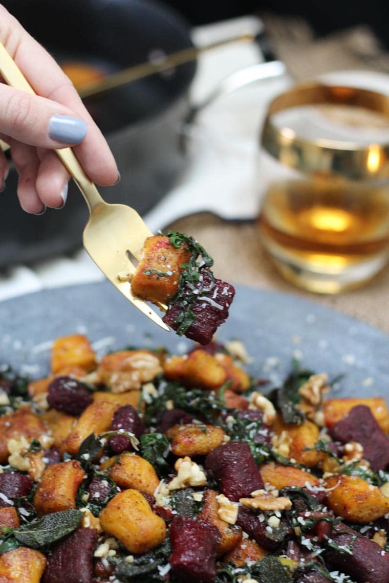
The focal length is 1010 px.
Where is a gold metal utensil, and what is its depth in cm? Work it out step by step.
Pixel: (153, 66)
Edge pixels: (78, 92), (253, 35)
Apparent size = sqrt((253 - 78)^2 + (92 - 35)^2) = 184 px
True size: about 12.0 cm
Distance = focal length * true size / apparent size = 1010 * 12.0 / 184 = 65.9 cm
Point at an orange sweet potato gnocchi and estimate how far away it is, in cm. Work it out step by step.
Pixel: (158, 266)
Edge pixels: (148, 299), (169, 240)
Apparent size = sqrt((169 - 148)^2 + (299 - 240)^2) = 63 px
True size: about 2.5 cm
Distance = focal length * true size / apparent size = 1010 * 2.5 / 63 = 40.1 cm
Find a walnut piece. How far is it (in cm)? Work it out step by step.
Pixel: (134, 372)
Edge pixels: (111, 386), (157, 358)
Apparent size = sqrt((157 - 111)^2 + (386 - 358)^2) = 54 px
True size: about 2.6 cm
Distance = focal length * true size / apparent size = 1010 * 2.6 / 54 = 48.6 cm
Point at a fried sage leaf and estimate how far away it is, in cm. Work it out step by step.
Pixel: (48, 528)
Edge pixels: (17, 540), (83, 515)
Apparent size = sqrt((83 - 17)^2 + (540 - 515)^2) = 71 px
True size: about 2.8 cm
Distance = focal length * true size / apparent size = 1010 * 2.8 / 71 = 39.8 cm
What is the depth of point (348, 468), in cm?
44.7
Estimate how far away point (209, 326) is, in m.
0.400
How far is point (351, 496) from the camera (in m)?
0.420
